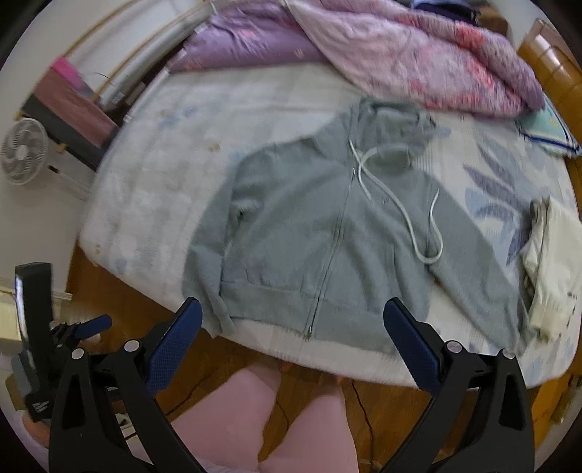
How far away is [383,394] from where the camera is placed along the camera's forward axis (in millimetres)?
740

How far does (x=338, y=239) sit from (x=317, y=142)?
250mm

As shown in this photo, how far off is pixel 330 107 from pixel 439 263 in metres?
0.503

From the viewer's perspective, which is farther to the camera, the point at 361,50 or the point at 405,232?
the point at 361,50

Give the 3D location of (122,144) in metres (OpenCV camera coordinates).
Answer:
(-0.712, -0.392, 0.689)

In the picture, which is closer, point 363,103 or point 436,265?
point 436,265

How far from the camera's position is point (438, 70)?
1.406 feet

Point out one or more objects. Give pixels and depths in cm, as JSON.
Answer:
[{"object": "grey hoodie", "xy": [328, 225], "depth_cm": 45.8}, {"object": "pale bed", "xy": [152, 174], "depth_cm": 60.7}]

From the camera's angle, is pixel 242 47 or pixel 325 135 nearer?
pixel 325 135

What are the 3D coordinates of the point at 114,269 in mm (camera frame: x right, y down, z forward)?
(-560, 104, 541)

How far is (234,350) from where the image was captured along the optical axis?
3.189 ft

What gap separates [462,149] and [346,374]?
66.3 centimetres

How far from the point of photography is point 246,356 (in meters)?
0.955

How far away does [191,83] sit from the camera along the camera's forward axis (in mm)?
727

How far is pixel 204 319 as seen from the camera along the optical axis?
461 millimetres

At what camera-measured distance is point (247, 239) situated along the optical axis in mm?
479

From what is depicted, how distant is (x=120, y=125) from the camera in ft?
3.803

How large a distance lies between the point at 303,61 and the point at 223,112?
35.8 cm
